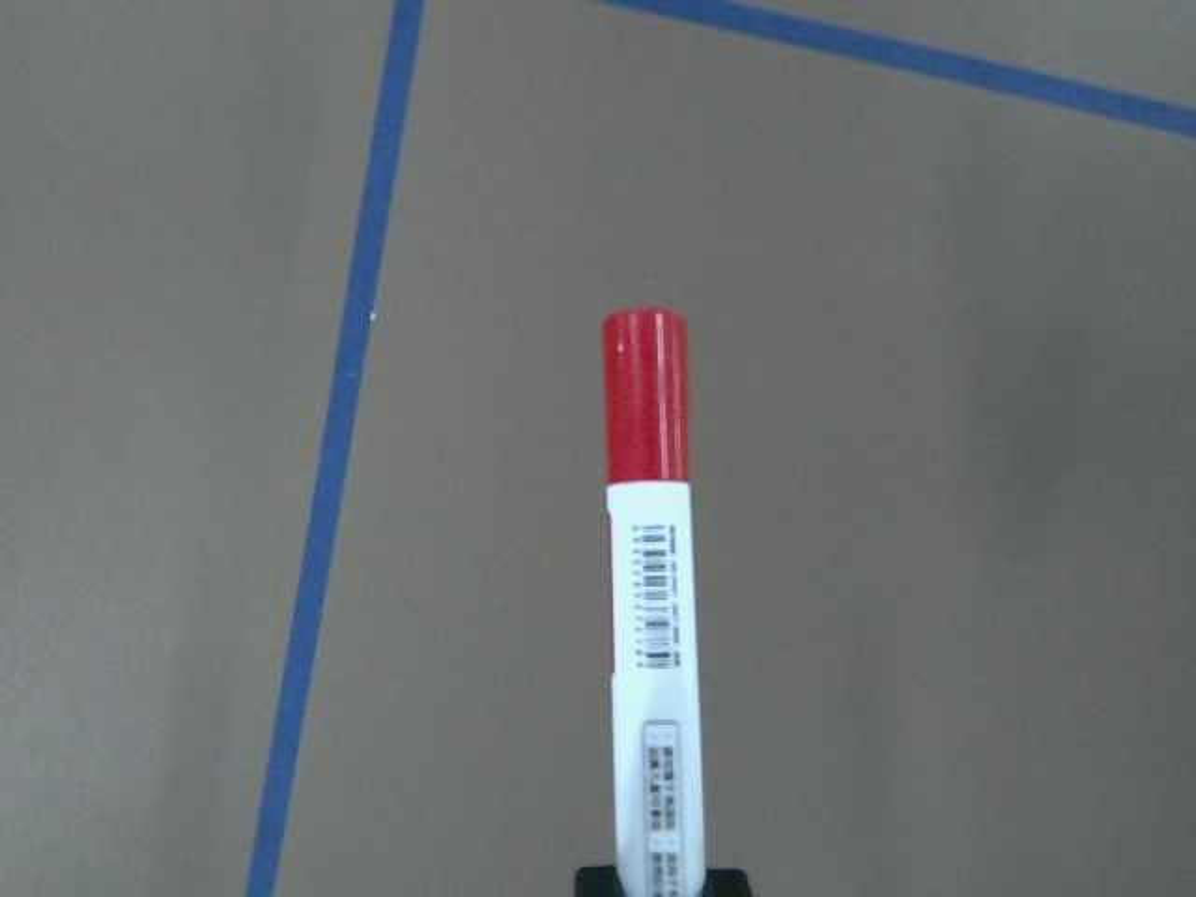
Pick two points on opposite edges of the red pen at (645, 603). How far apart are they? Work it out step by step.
True size: about 1.4 cm
Edge pixels: (611, 605), (695, 601)
Size in pixels = sqrt((695 - 611)^2 + (605 - 601)^2) = 84 px
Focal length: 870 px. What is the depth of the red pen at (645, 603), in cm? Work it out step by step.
Depth = focal length * true size / size in pixels = 870 * 1.4 / 84 = 14.5 cm
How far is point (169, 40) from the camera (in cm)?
30.0
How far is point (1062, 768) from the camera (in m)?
0.34
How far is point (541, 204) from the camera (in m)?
0.31
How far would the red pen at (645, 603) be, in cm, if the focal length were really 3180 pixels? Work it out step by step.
Depth = focal length * true size / size in pixels = 3180 * 1.4 / 84 = 53.0 cm
